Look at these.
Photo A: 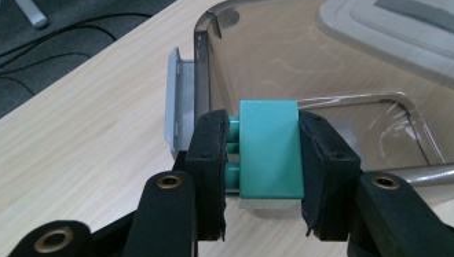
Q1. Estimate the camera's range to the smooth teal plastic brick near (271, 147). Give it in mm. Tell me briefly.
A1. I'd say 97 mm.

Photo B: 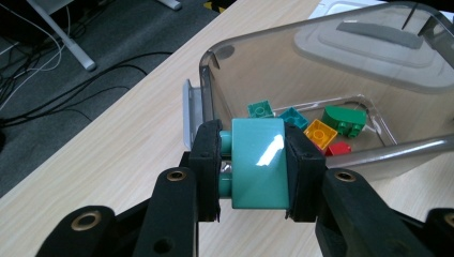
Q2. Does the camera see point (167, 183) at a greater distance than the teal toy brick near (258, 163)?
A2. no

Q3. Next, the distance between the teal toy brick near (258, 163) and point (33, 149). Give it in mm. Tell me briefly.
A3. 1594 mm or so.

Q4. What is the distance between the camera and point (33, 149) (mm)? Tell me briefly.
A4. I'd say 1264 mm.

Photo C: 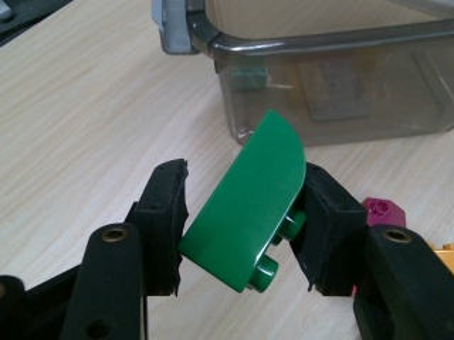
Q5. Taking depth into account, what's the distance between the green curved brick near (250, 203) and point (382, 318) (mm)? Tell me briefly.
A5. Straight line: 41 mm.

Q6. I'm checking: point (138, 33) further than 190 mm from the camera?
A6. yes

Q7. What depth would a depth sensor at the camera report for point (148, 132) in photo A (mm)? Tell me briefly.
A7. About 337 mm.

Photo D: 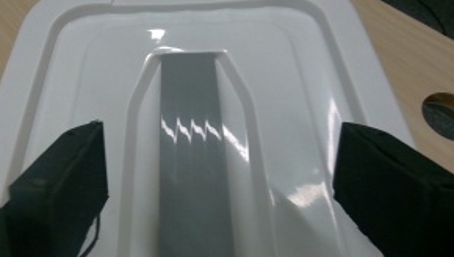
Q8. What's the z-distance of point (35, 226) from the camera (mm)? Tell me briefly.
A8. Close to 62 mm.

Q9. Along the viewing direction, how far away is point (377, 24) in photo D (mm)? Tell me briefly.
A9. Somewhere near 366 mm.

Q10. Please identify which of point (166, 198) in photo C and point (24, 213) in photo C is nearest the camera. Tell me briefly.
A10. Point (166, 198) in photo C is nearer.

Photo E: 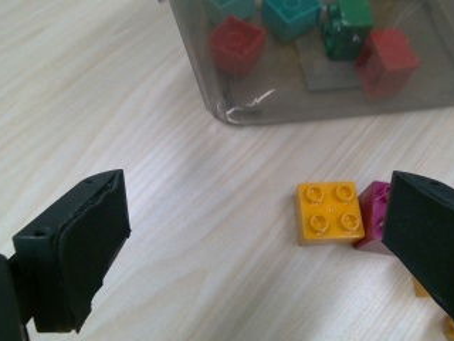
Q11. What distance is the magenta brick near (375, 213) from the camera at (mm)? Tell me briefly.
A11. 155 mm, roughly.

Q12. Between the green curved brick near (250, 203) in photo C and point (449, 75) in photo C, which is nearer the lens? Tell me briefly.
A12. Should be the green curved brick near (250, 203) in photo C.

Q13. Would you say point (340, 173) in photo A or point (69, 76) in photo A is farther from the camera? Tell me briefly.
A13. Point (69, 76) in photo A sits farther back.

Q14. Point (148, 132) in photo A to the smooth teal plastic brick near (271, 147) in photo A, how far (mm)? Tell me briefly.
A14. Around 260 mm.

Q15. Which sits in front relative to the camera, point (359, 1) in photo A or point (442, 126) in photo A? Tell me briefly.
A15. Point (359, 1) in photo A is closest.

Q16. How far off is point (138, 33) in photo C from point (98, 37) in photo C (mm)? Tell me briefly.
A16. Looks like 46 mm.

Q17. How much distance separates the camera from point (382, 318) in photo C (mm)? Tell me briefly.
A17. Roughly 68 mm.

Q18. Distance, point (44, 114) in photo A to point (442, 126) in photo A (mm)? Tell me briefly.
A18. Best guess: 450 mm.

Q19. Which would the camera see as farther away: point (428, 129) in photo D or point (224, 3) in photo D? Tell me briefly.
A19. I think point (428, 129) in photo D.

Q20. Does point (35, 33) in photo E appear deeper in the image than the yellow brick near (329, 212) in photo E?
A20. yes

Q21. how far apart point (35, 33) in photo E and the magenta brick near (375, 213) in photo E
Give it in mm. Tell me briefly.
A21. I'd say 302 mm.

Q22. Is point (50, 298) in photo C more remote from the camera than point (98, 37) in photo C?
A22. no

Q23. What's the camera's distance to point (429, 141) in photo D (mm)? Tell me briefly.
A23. Roughly 301 mm.

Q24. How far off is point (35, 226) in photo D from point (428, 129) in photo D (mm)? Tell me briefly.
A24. approx 321 mm

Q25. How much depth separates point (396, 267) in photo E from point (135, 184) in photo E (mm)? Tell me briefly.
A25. It's 31 mm farther away.

